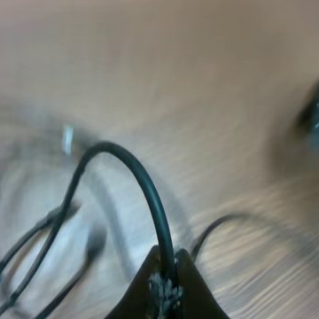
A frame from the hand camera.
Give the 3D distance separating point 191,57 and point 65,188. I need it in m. 0.241m
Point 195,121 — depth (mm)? 348mm
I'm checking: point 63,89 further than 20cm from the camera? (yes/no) yes
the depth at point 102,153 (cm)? 30.4cm
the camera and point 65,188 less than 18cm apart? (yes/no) no
